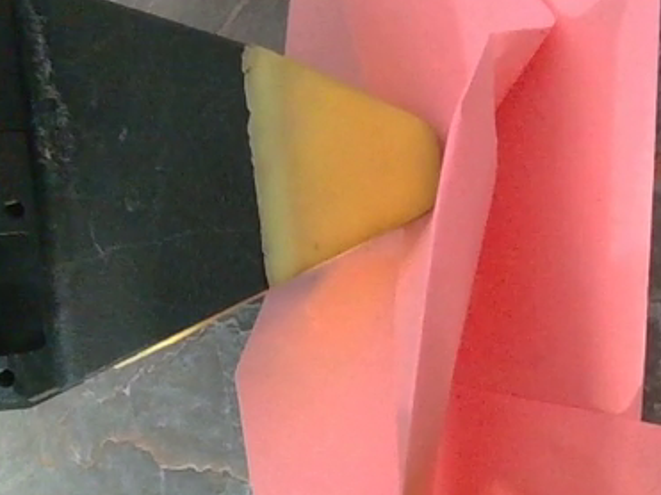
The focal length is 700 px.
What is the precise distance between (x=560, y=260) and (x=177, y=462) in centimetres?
12.4

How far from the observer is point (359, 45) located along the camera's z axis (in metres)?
0.151

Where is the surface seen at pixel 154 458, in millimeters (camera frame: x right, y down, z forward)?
(-49, 59, 196)

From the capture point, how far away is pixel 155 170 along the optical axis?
0.104 metres

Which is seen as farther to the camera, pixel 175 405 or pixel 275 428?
pixel 175 405

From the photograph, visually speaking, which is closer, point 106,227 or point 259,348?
point 106,227

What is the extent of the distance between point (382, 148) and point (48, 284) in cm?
5.4

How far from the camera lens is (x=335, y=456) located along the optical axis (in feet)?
0.453

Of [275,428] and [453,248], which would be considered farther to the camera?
[275,428]

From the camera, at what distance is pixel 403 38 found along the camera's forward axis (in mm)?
139

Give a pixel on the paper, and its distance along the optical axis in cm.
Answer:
(558, 216), 10.6 cm

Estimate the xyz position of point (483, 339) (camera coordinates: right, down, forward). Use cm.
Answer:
(2.6, 1.5, 11.4)

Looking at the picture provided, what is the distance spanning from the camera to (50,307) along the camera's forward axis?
0.105 m

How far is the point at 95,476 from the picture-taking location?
0.223 metres

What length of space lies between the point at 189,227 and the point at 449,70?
57 millimetres

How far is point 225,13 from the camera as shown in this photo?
0.647 feet

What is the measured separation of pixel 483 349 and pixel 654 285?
0.099ft

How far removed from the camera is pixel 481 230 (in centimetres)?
10.8
